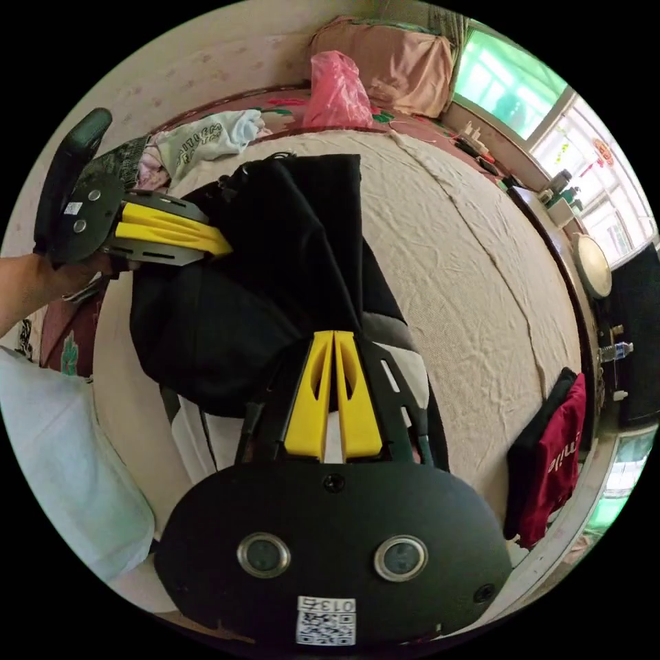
What distance separates the point at 447,235 from the camera (centimetres)?
around 28.0cm
What is the depth value of the point at 328,498 (centimetres)?
around 4.1cm
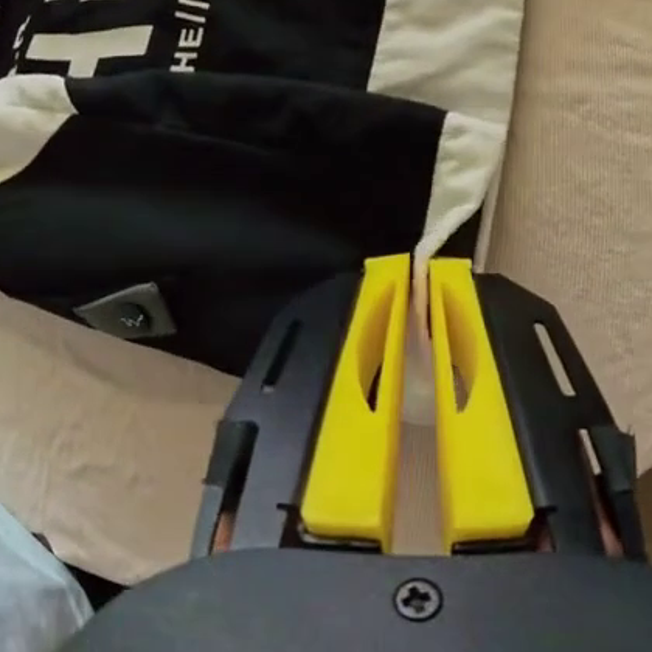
What distance separates the point at 266,472 from the camera (centimetres)?
around 7.2cm
What is the depth value of the point at 495,183 (centimetres)?
around 16.7cm
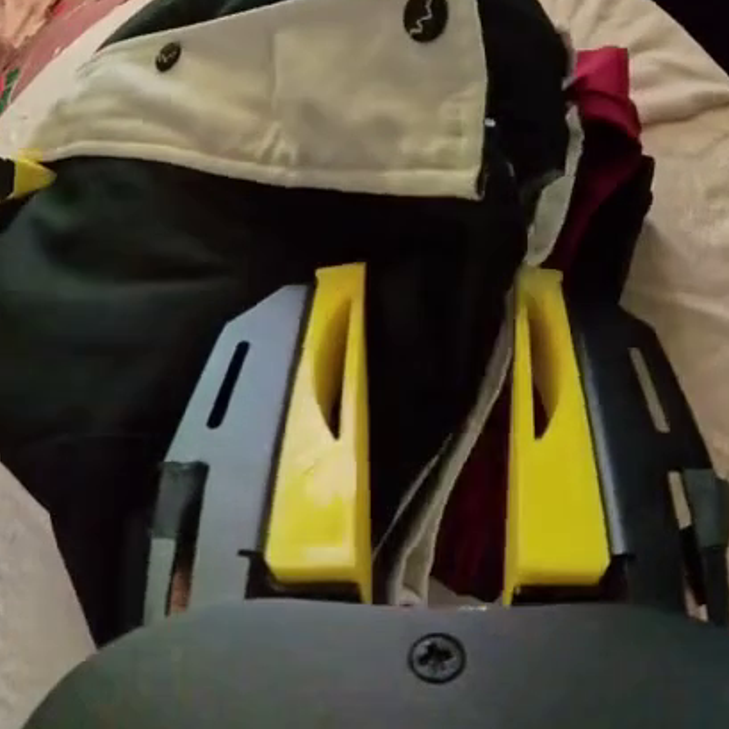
What distance separates the point at 703,286 from the camera (centimetres)?
around 22.8cm
What is the depth value of the point at 581,467 (centimetres)?
around 7.2cm
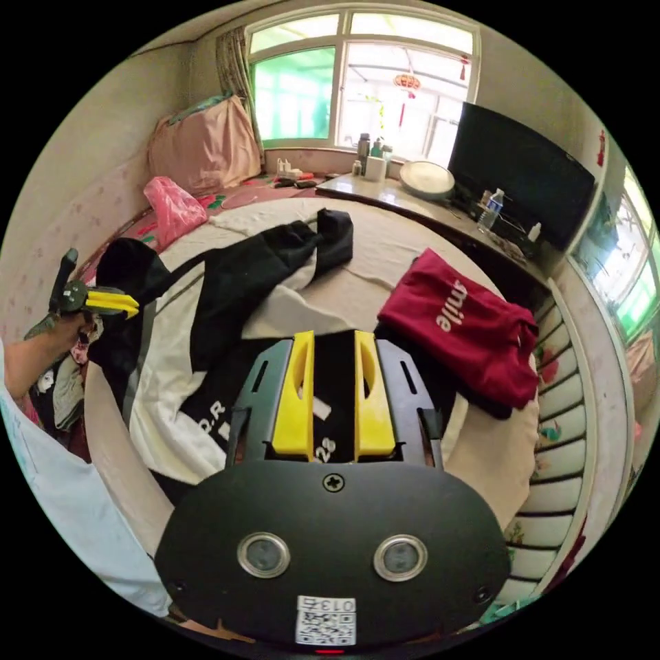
What distance separates the point at 471,211 from the camera (centimetres)?
around 78.4cm
What is the depth value of the point at 428,346 (centimetres)?
around 28.7cm
